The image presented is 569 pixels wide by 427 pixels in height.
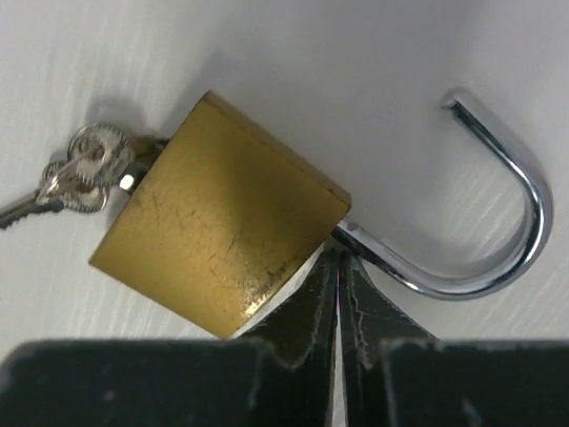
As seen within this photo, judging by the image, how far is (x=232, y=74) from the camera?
131mm

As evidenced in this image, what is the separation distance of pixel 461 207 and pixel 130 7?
11.2cm

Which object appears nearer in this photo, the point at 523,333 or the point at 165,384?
the point at 165,384

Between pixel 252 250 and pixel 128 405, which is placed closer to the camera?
pixel 128 405

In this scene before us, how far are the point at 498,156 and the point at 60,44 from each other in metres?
0.130

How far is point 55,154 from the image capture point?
149 millimetres

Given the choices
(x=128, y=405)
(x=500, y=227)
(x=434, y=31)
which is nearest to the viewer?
(x=128, y=405)

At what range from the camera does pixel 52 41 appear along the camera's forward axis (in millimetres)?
134

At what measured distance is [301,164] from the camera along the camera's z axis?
12.7 centimetres

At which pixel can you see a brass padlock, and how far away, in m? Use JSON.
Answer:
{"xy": [215, 217], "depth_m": 0.130}

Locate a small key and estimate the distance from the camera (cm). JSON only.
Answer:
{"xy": [74, 180], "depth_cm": 14.7}

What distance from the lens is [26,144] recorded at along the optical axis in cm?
14.9

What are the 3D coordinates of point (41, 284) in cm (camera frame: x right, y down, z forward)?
(-8.5, 2.5, 17.3)

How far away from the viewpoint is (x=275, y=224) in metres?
0.130

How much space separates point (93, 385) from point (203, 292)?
0.105 metres

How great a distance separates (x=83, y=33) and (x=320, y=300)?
0.098 m

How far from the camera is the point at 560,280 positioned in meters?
0.147

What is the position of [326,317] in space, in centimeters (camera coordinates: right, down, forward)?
(0.9, 2.1, 9.2)

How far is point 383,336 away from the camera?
0.078 m
